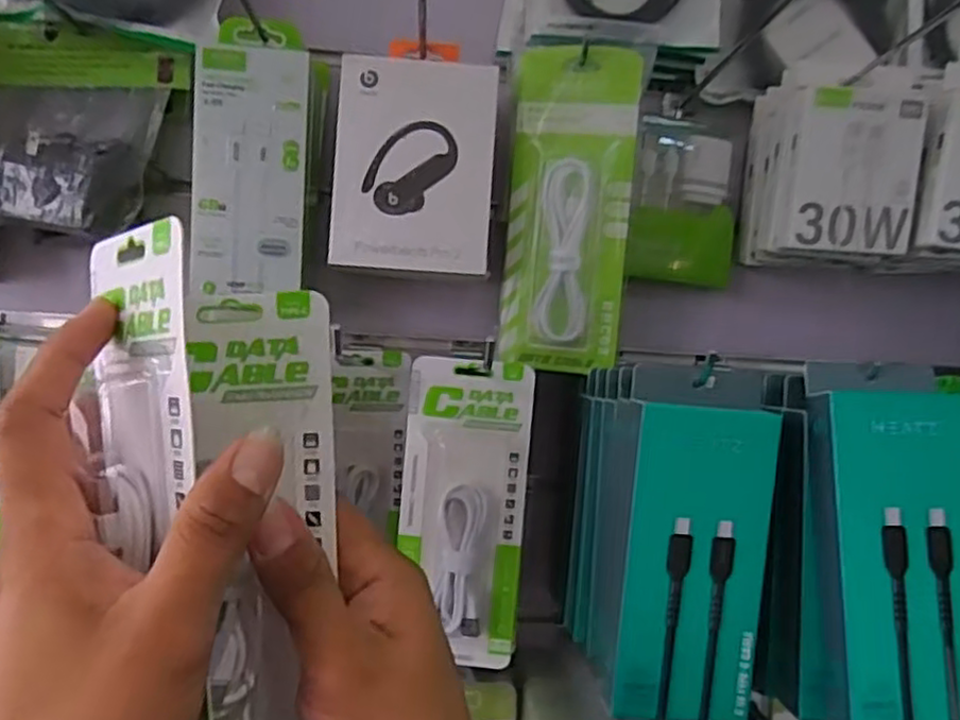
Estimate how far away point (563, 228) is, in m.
0.46
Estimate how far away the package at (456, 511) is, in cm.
47.4
